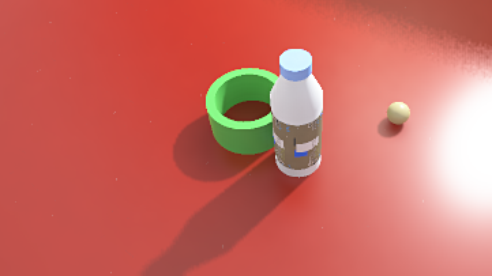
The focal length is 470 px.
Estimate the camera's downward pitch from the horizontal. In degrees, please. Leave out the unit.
52

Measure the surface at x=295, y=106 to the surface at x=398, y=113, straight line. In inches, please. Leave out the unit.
6.6

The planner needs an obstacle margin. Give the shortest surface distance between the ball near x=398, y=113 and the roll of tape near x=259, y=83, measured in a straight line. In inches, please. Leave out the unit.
4.7

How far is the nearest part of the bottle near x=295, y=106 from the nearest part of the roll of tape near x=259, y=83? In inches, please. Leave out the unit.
0.2

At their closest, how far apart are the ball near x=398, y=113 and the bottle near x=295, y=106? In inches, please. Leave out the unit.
3.7

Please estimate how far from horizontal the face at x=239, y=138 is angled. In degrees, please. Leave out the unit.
90

